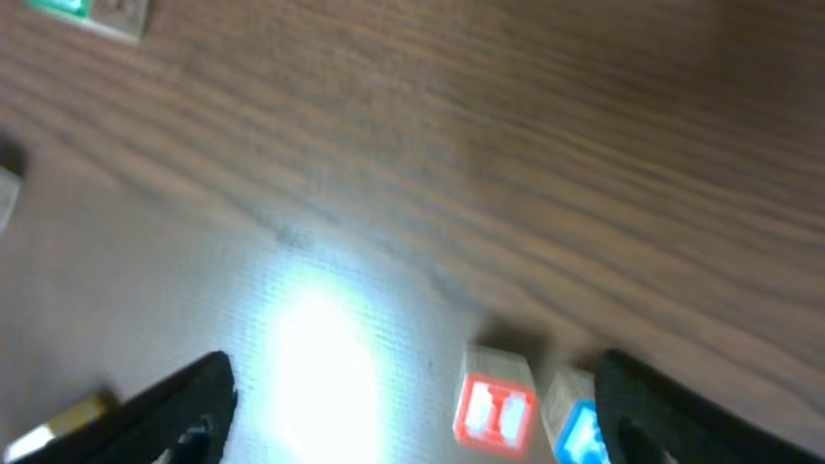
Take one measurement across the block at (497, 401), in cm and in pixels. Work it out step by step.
Real span ~ 3.3 cm
Opposite edges: (460, 394), (537, 410)
Apparent span = sqrt((537 - 460)**2 + (410 - 394)**2) = 79 px
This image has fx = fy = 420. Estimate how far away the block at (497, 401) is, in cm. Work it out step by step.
Distance from the camera = focal length * real span / apparent span = 420 * 3.3 / 79 = 17.5 cm
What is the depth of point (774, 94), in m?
0.172
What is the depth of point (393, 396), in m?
0.215
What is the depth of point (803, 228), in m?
0.178
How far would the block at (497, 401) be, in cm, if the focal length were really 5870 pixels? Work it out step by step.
Distance from the camera = focal length * real span / apparent span = 5870 * 3.3 / 79 = 245.2 cm
